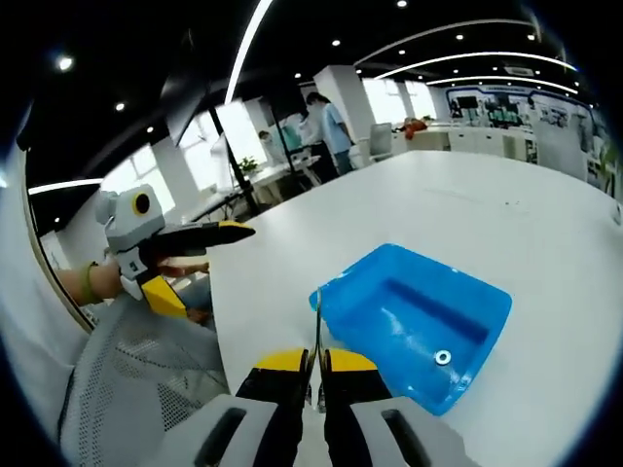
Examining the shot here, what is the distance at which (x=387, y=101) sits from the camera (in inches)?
156.12

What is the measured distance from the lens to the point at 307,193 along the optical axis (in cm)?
77.7

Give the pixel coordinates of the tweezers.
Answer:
(316, 326)

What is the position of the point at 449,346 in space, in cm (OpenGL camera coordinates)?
(12.9, -9.3, -14.9)

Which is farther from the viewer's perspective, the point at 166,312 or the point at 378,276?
the point at 378,276

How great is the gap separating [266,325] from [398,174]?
25.38 inches

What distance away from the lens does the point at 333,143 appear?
2.065m

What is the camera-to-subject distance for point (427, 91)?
4151mm

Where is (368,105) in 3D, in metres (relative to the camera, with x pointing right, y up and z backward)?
(1.078, 2.848, -3.245)

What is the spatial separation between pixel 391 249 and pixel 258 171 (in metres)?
3.078

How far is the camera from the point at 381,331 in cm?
19.7

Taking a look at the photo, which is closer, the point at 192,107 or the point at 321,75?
the point at 192,107

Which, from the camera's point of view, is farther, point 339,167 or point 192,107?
point 339,167

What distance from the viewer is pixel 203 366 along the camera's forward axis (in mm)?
209

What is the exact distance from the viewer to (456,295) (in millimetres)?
165

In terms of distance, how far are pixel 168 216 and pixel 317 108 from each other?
3.398m

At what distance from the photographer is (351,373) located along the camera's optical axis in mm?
75

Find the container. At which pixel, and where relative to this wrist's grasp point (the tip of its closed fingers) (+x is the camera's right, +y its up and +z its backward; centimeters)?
(419, 311), offset (11.1, -0.7, -7.2)

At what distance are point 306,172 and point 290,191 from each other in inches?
16.61
